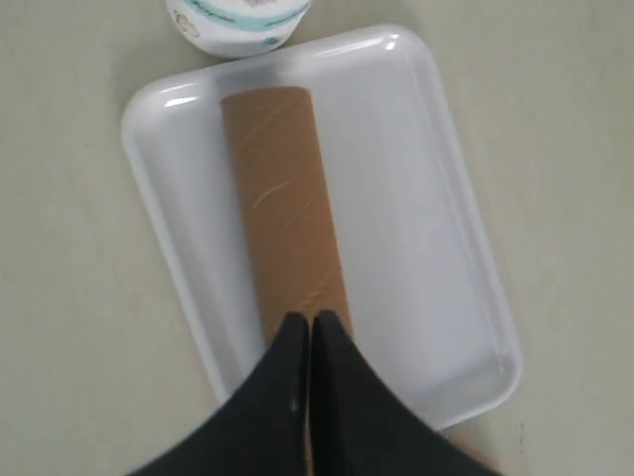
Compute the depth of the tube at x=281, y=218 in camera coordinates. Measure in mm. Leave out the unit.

255

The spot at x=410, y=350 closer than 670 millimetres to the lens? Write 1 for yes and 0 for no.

1

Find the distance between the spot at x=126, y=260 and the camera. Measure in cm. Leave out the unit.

28.5

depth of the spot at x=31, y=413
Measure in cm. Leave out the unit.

27.7

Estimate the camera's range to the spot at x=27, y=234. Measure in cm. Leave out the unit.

27.4

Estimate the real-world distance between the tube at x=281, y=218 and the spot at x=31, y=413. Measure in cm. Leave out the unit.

18.0

